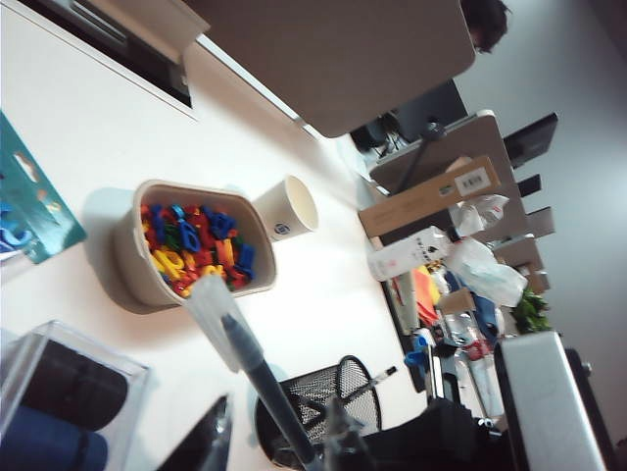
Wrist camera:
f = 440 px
- I want the one farther from the camera, pixel (485, 102) or pixel (58, 76).
- I think pixel (485, 102).
- How far is pixel (58, 76) located from pixel (373, 287)?
- Best guess: 664mm.
- What is the depth value of pixel (373, 287)?
- Depth: 907mm.
- Which one is closer to the lens, pixel (176, 140) or pixel (328, 325), in this image?
- Pixel (176, 140) sits closer.
- I need to know which is nearer the camera, pixel (518, 108) or pixel (336, 43).
- That would be pixel (336, 43).
- How far do you reckon pixel (176, 140) is from pixel (336, 43)?
- approx 320mm
